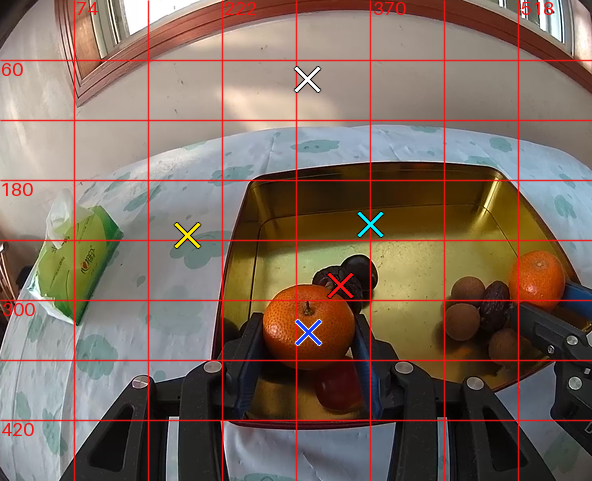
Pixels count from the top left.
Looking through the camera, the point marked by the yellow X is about 24 centimeters away.
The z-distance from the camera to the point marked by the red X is 14 centimeters.
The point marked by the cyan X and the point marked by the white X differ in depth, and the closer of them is the point marked by the cyan X.
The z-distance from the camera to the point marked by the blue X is 9 centimeters.
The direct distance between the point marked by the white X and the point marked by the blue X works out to 49 centimeters.
